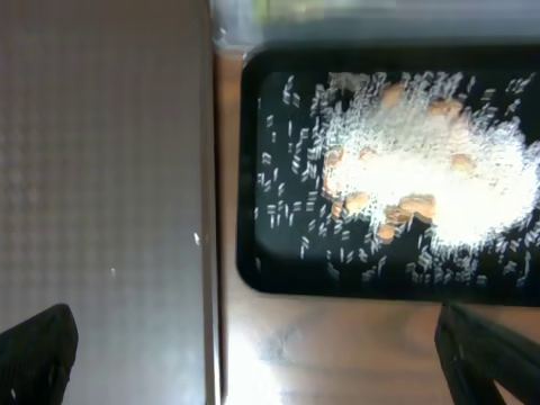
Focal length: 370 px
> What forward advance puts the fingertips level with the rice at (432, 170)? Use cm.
20.3 centimeters
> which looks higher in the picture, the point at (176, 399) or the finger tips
the finger tips
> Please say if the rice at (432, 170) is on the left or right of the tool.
right
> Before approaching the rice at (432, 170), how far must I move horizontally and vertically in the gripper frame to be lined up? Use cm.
right by 14.5 centimeters, then down by 2.7 centimeters
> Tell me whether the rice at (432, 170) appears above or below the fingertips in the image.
above
